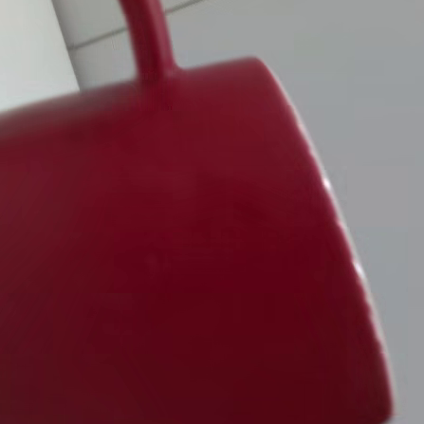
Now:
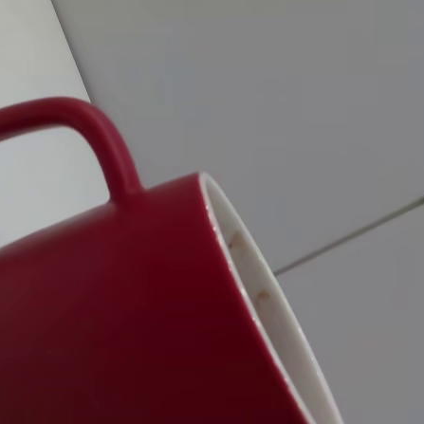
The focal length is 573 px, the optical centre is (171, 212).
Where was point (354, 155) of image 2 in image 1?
out of view
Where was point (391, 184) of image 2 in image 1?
out of view
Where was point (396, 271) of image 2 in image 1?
[270, 24]
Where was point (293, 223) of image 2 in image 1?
out of view
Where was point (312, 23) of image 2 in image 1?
out of view
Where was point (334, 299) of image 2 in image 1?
[214, 45]
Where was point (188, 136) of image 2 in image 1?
out of view
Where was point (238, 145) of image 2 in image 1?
out of view
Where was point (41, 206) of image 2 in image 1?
out of view
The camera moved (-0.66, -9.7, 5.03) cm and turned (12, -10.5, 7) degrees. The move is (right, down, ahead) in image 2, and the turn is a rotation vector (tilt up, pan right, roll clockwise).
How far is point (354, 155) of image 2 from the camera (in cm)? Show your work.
Same point in image 1: out of view, so can't triangulate
Depth: about 39.2 cm
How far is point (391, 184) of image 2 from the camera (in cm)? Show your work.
Same point in image 1: out of view, so can't triangulate
Depth: about 37.4 cm
